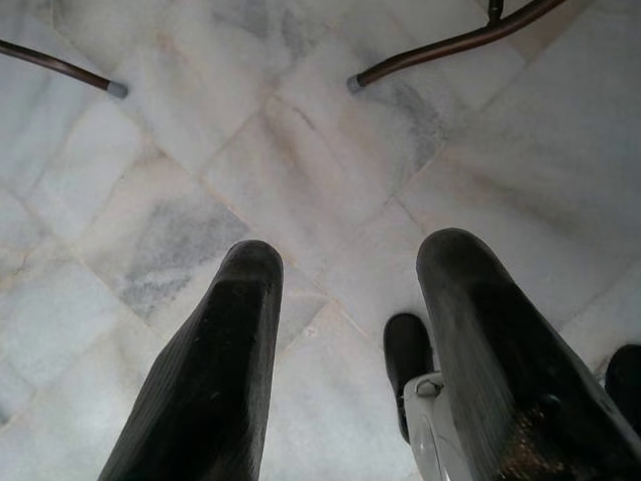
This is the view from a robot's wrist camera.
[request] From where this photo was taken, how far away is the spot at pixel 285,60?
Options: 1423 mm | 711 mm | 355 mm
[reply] 711 mm
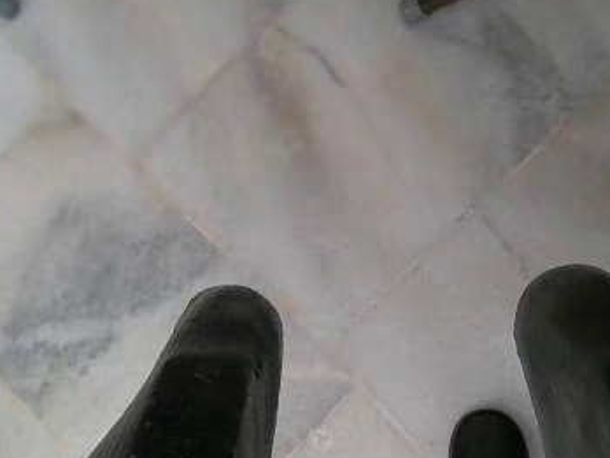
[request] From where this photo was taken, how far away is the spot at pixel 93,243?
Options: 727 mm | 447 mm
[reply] 727 mm
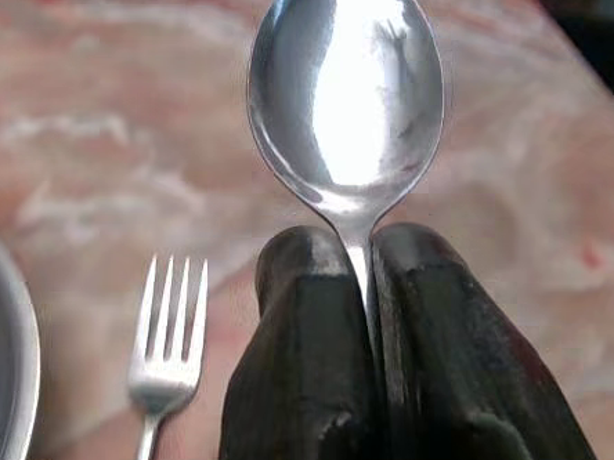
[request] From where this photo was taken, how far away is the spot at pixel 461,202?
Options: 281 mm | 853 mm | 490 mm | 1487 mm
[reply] 281 mm
